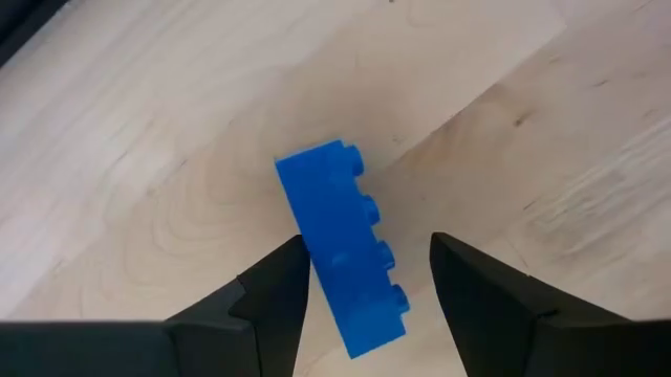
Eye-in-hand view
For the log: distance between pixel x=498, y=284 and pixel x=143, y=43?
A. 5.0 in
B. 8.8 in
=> A.
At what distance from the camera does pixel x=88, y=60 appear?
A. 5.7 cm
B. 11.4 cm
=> B.
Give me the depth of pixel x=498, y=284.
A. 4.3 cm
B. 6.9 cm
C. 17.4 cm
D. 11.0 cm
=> B.
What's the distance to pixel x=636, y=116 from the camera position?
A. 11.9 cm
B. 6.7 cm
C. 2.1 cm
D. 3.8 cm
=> A.
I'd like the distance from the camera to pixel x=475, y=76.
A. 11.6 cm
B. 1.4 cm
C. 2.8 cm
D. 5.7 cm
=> A.
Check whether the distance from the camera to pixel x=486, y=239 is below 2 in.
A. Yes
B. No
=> B.
